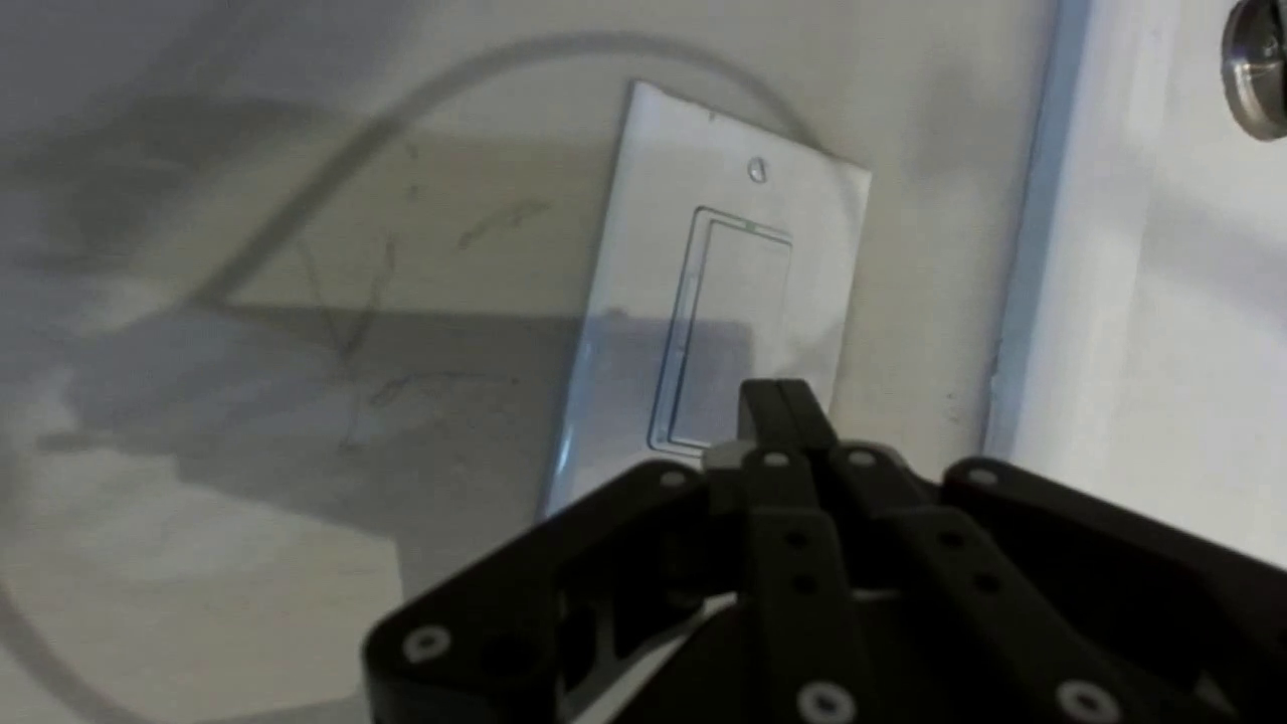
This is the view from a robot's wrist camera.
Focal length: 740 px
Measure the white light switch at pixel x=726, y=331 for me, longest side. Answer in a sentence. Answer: The overall length of the white light switch at pixel x=726, y=331 works out to 6.5 cm.
